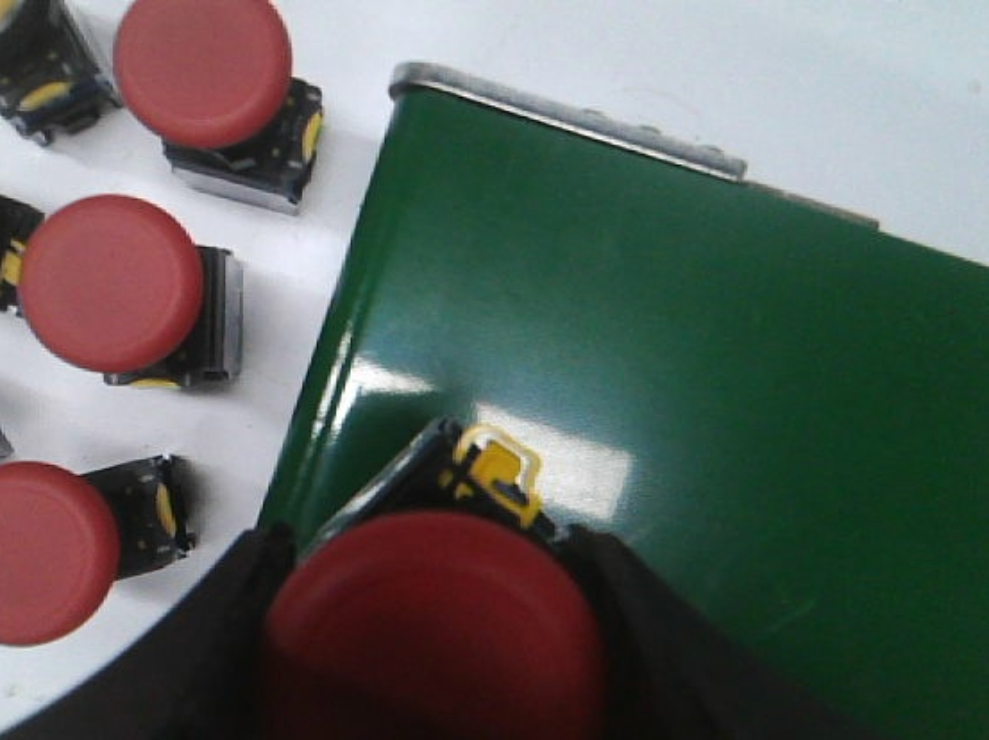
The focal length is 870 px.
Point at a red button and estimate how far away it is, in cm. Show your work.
Position in the image: (24, 540)
Edges: (25, 463), (25, 644)
Size in the image = 644 − 463 = 181 px
Physical size ≈ 3.7 cm
Distance from the camera = focal length × physical size ÷ size in the image = 870 × 3.7 ÷ 181 = 17.8 cm
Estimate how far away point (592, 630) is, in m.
0.101
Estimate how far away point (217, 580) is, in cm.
10.6
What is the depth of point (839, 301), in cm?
19.4
